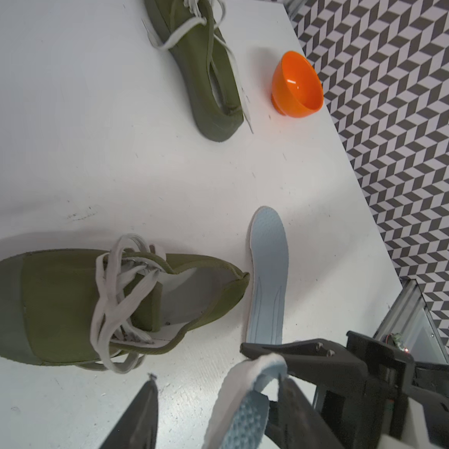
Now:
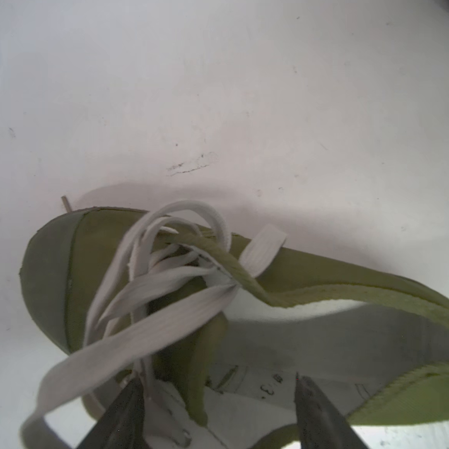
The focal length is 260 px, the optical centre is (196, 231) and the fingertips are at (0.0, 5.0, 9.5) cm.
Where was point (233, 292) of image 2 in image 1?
[157, 273]
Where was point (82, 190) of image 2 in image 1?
out of view
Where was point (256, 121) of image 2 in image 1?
[121, 185]
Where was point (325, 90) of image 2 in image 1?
[155, 168]
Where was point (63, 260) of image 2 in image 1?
[16, 294]
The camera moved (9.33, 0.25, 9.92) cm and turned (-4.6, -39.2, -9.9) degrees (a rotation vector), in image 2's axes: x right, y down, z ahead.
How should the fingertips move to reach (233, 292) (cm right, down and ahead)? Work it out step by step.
Same point in image 1: (157, 273)
Lens distortion: small
With the camera's turn undone = (157, 273) rotated by (4.6, 39.2, 9.9) degrees = (342, 264)
Parallax in x = 342 - 233 = 109 px
Pixels from centre = 342 - 196 = 146 px
Depth = (focal length * move right - pixels from centre * move ahead) / parallax = (260 * 9.33 - 146 * 9.92) / 109 = (2425.8 - 1448.32) / 109 = 977.48 / 109 = 9.0 cm
Right of the camera = (x - centre x) * depth / focal length = (233 - 196) * 9.0 / 260 = 1.3 cm
Down from the camera = (y - centre y) * depth / focal length = (292 - 231) * 9.0 / 260 = 2.1 cm
Offset = (right, down, depth) - fingertips = (1.3, 2.1, 9.0) - (0.0, 5.0, 9.5) = (1.3, -2.9, -0.5) cm
Between the fingers? no
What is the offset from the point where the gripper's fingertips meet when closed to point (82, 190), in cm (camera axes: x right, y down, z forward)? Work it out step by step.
Same point in image 1: out of view, so can't triangulate
Depth by eye ≈ 20.5 cm
Right of the camera ≈ -9.0 cm
Down from the camera ≈ -3.0 cm
Offset = (right, down, depth) - fingertips = (-9.0, -3.0, 20.5) - (0.0, 5.0, 9.5) = (-9.0, -8.0, 11.0) cm
Between the fingers? no
